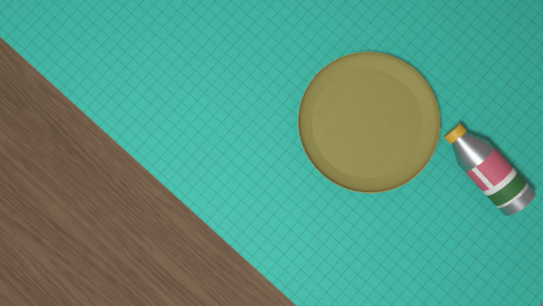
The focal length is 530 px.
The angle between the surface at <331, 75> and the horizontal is 22°.
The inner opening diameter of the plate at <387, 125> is 20.3 centimetres.
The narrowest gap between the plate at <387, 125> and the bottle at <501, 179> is 0.6 centimetres.
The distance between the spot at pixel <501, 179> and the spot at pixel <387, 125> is 17.2 centimetres.
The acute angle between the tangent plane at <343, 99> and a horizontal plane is 0°.
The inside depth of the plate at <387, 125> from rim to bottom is 1.5 centimetres.
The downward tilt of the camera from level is 85°.
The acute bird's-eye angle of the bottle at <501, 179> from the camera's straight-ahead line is 43°.
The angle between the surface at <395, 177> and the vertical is 67°.
